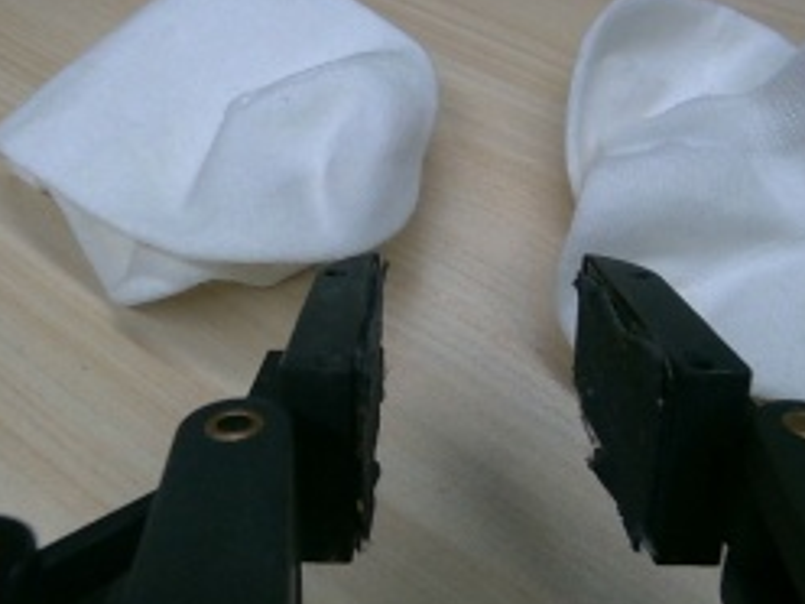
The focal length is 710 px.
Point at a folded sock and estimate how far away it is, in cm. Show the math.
Position in the image: (235, 121)
Endpoints: (91, 261), (390, 23)
Size in pixels = sqrt((390 - 91)^2 + (261 - 23)^2) = 382 px
Actual size ≈ 8.6 cm
Distance = focal length * actual size / size in pixels = 710 * 8.6 / 382 = 16.0 cm
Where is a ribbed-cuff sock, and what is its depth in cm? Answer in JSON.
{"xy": [787, 183], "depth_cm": 13.8}
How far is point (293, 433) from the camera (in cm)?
6.8
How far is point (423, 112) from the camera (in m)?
0.151
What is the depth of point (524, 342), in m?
0.144
